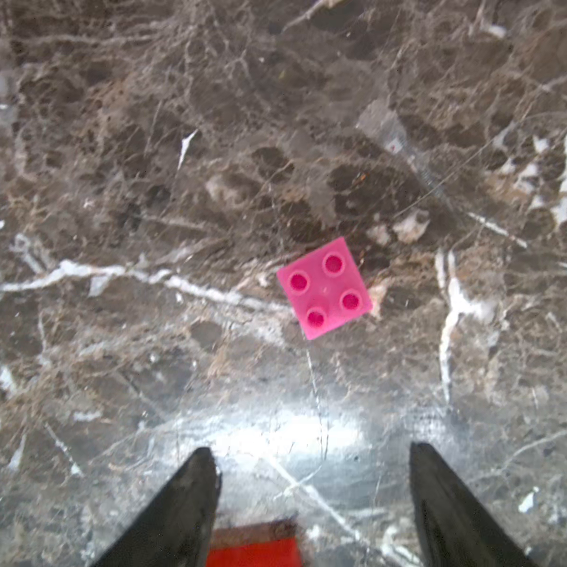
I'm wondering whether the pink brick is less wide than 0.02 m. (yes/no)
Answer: No.
